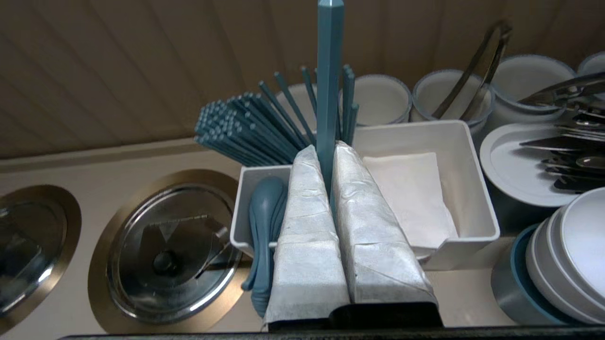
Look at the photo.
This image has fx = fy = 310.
[INFO] lens-to-pixel [530, 136] distance: 45.3 centimetres
[INFO] foreground pick, pixel [507, 271] vs pixel [116, 141]: pixel [507, 271]
[INFO] depth of pixel [7, 290]: 49.1 centimetres
[INFO] deeper object, pixel [90, 65] vs pixel [100, 120]: pixel [100, 120]
[INFO] pixel [100, 120] to pixel [116, 141] straight line: 6.6 centimetres
[INFO] pixel [273, 233] z distance from camera: 36.4 centimetres
